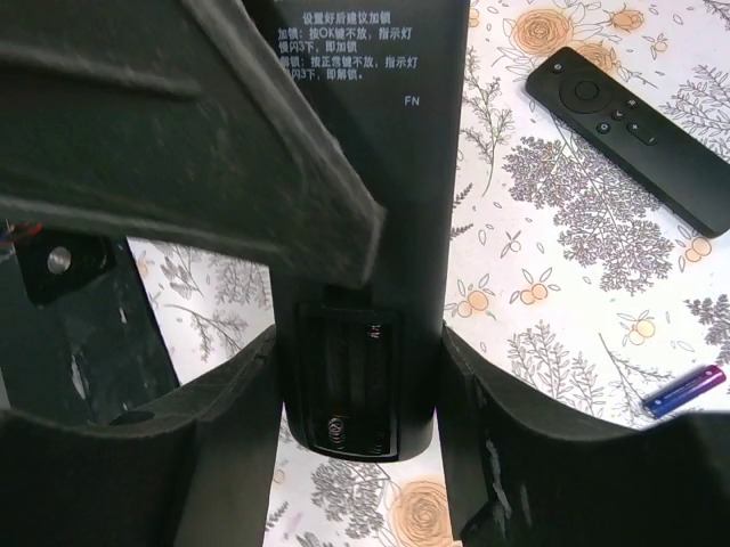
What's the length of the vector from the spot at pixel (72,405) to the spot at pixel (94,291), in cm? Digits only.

8.1

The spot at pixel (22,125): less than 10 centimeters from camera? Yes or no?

yes

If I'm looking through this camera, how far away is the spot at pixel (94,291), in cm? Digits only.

32.7

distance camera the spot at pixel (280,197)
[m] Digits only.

0.068

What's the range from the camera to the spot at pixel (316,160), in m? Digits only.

0.065

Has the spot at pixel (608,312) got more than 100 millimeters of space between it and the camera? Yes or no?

yes

